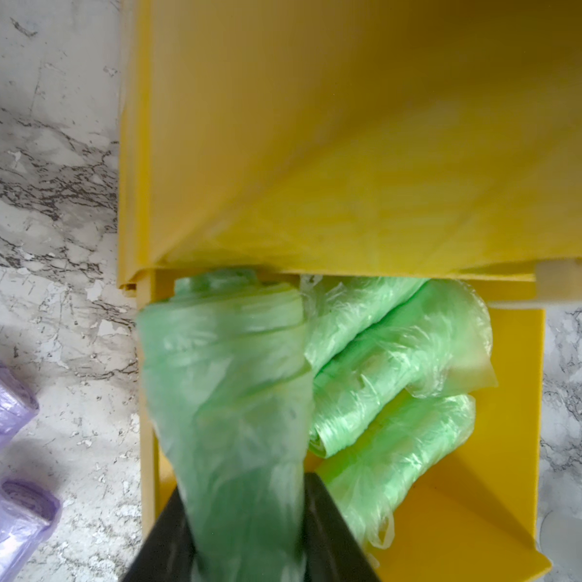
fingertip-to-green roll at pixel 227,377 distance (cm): 4.5
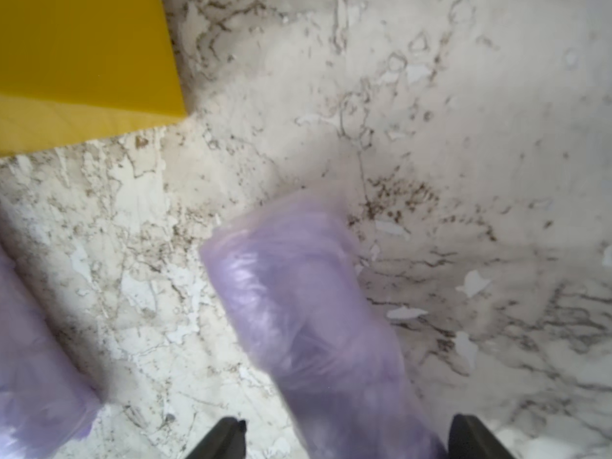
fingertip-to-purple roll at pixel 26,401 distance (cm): 11.9
